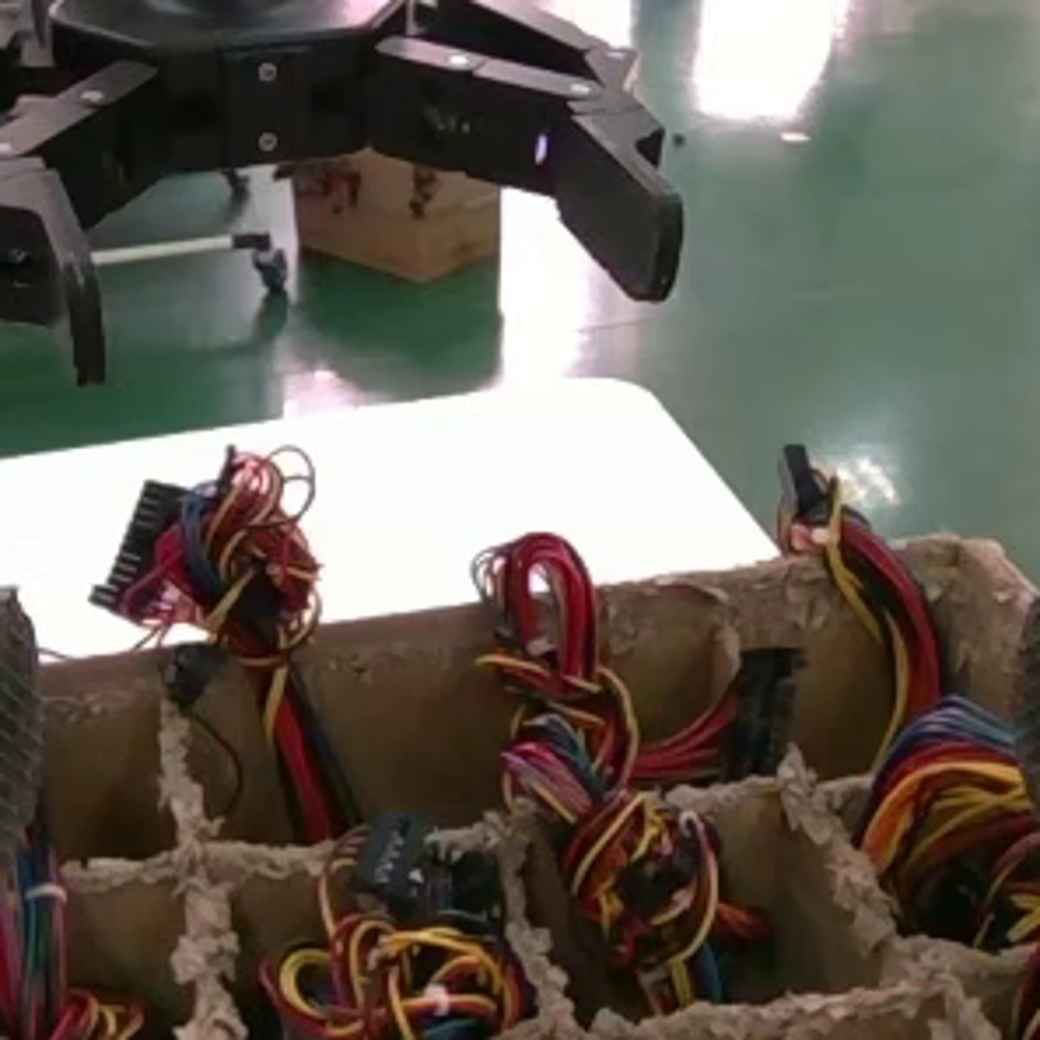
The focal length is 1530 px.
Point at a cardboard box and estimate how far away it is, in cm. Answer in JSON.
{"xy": [404, 218], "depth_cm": 295.1}
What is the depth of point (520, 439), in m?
1.159
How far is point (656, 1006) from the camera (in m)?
0.427
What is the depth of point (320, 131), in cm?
34.9
